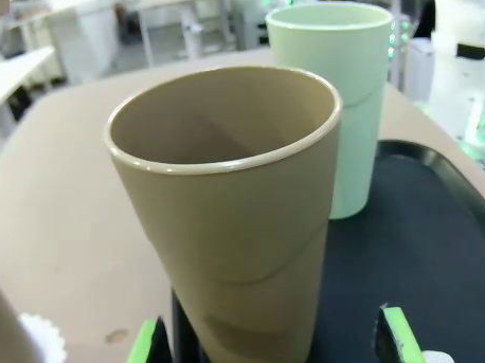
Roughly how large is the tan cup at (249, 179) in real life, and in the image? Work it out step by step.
Physical size ≈ 13.0 cm
Edge pixels: (200, 73), (314, 320)
Apparent size = sqrt((314 - 200)^2 + (320 - 73)^2) = 272 px
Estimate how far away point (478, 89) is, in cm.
56.8
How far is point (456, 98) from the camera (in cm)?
59.4
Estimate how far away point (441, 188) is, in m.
0.325
